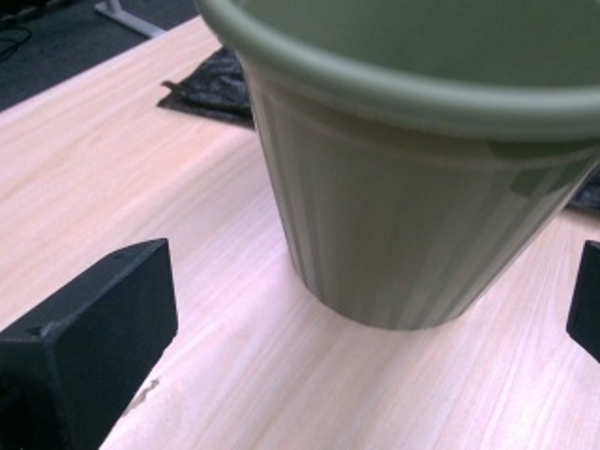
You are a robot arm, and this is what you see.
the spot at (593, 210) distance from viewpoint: 13 inches.
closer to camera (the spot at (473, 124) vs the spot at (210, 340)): The spot at (473, 124).
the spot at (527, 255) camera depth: 12 inches.
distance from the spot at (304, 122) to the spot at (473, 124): 2 inches.
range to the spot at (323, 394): 10 inches.
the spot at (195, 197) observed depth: 14 inches.
